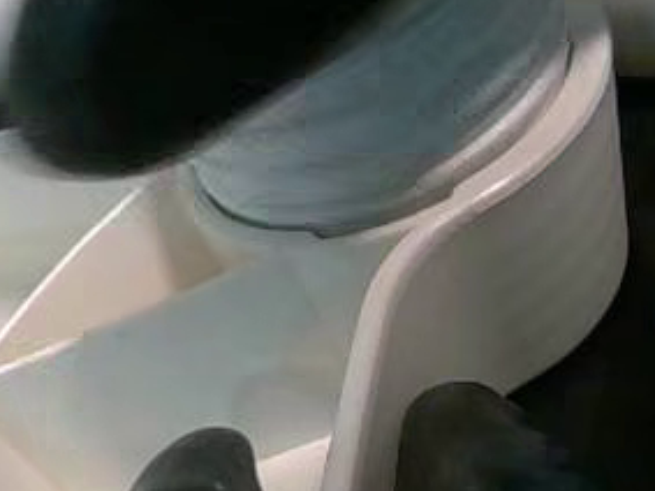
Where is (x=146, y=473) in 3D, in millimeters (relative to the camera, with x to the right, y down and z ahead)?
(-17, 21, 85)

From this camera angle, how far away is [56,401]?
13.6 centimetres

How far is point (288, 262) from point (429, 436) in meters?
0.04

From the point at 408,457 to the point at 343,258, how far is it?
0.04 m

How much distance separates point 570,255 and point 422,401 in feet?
0.12

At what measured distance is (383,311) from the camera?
100 millimetres

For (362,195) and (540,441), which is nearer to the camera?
(540,441)

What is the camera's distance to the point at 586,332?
13.3 centimetres

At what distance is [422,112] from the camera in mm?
110

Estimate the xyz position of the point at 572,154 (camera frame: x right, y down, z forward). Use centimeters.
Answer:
(2.9, -1.0, 11.6)

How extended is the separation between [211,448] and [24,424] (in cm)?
5.9

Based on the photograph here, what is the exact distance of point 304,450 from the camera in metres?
0.13

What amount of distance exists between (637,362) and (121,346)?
0.234 feet

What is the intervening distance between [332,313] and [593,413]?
38 millimetres

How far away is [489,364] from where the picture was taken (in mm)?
123

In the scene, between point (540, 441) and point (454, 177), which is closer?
point (540, 441)

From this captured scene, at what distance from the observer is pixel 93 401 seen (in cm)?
13.6

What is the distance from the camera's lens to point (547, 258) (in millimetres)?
121

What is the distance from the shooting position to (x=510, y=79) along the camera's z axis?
11.3 centimetres

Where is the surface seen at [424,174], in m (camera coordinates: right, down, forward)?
(0.011, -0.008, 0.115)
